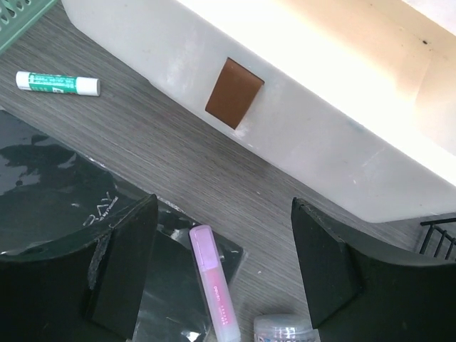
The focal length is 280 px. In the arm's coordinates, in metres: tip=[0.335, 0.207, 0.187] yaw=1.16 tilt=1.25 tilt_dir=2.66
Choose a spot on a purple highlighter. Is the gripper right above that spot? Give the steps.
Purple highlighter: pixel (213, 285)
Spot straight below the gripper: (193, 239)
Gap right in the picture ≈ 0.022 m
Gap up in the picture ≈ -0.044 m
Picture right, in the arm's axes = (cos(yaw), sin(yaw)) = (cos(1.16), sin(1.16)) = (0.399, 0.917)
Picture up, in the arm's axes = (-sin(yaw), cos(yaw)) = (-0.917, 0.399)
Move = gap right × picture right + gap up × picture up = 0.022 × (0.399, 0.917) + (-0.044) × (-0.917, 0.399) = (0.049, 0.003) m
Goal = tip + move = (0.335, 0.207) + (0.049, 0.003) = (0.384, 0.210) m
Distance to move = √(0.049² + 0.003²) = 0.049 m
Lined up (within 0.02 m)? 0.049 ≥ 0.02, so no
